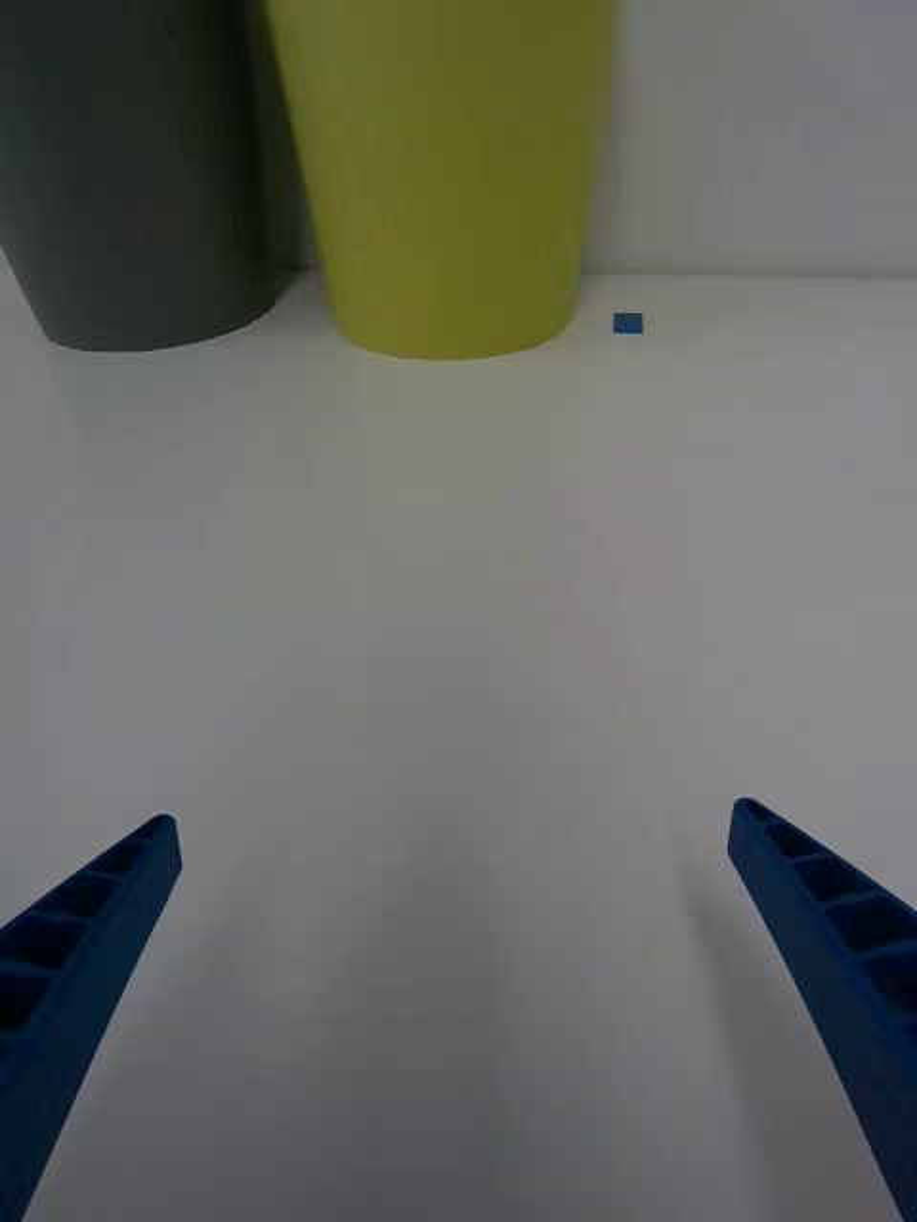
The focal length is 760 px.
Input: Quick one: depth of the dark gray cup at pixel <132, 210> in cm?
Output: 41.5 centimetres
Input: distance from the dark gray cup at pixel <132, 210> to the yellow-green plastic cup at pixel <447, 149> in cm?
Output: 18.3 centimetres
